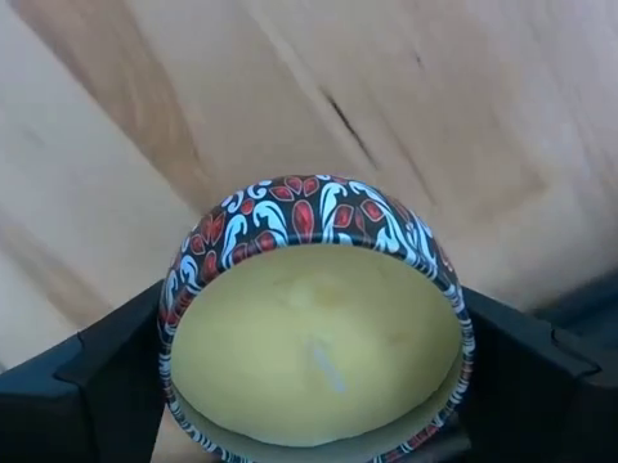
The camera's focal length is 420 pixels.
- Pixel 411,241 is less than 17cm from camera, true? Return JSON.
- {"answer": true}
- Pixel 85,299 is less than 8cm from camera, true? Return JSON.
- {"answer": false}
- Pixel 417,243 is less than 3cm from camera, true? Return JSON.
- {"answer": false}
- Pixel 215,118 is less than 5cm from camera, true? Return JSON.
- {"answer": false}
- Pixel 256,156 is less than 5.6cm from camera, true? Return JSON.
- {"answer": false}
